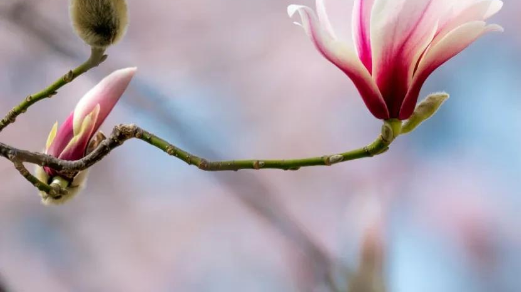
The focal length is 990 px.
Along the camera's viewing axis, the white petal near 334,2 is 34.1 cm out.
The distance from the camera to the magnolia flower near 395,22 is 31.6 cm.
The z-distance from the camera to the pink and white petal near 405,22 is 31.7 cm.
